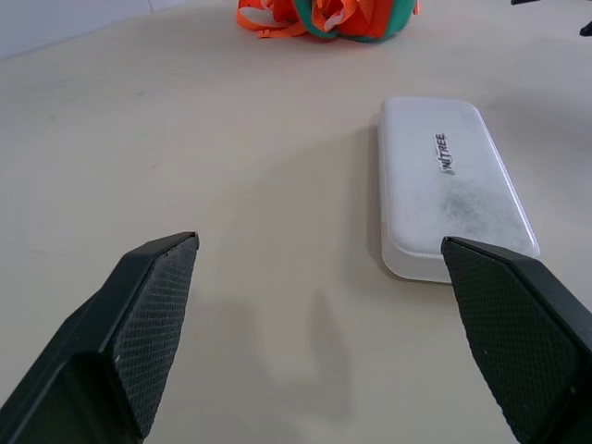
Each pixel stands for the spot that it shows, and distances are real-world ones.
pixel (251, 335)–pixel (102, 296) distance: 11.0 cm
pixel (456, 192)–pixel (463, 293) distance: 11.7 cm
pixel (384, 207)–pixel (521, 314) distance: 13.0 cm
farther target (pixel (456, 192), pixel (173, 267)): pixel (456, 192)
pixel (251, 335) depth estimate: 16.7 cm
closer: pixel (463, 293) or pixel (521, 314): pixel (521, 314)
